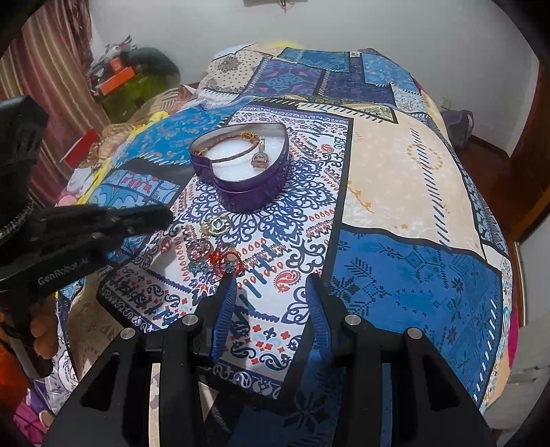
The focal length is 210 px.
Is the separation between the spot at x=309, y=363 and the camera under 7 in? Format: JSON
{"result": true}

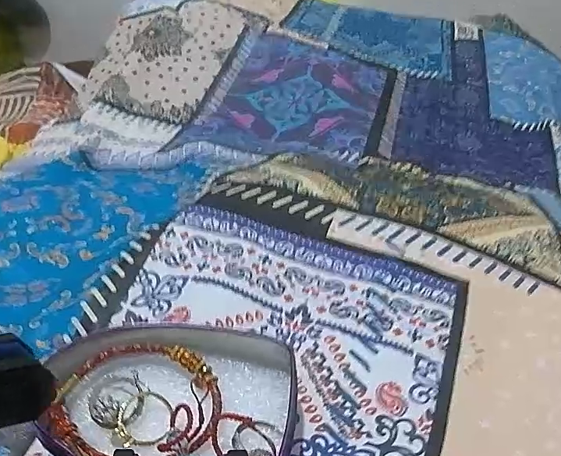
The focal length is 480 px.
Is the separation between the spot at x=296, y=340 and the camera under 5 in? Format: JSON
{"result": false}

